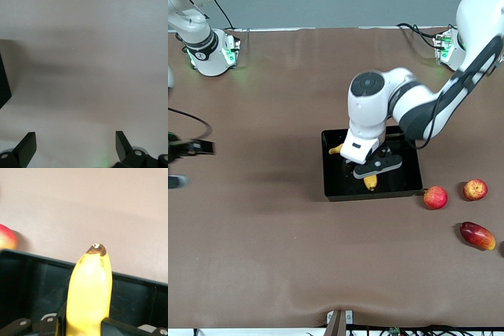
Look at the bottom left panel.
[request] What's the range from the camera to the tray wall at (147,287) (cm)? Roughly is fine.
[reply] 31 centimetres
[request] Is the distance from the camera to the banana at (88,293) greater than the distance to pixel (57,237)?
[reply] no
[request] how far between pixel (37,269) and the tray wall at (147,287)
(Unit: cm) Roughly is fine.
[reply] 25 centimetres
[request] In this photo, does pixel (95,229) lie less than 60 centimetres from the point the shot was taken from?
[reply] yes
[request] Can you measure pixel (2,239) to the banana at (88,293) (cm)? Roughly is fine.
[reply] 27 centimetres
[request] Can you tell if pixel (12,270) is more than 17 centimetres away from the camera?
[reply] yes
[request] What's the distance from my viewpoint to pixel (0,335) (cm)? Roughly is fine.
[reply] 10 centimetres
